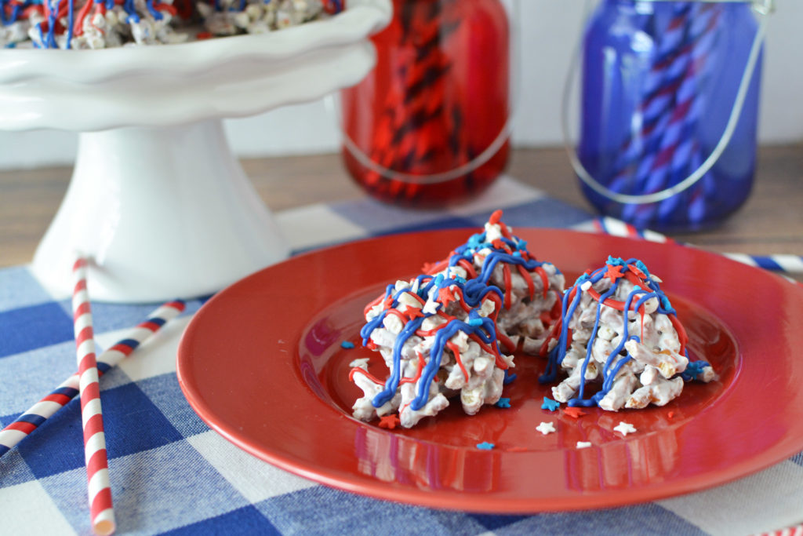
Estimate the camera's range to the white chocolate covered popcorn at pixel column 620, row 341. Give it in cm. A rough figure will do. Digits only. 44
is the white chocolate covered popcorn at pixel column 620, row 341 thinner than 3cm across no
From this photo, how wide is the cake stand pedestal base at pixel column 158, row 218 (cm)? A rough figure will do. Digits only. 10
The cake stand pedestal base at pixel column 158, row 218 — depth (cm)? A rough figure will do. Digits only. 58
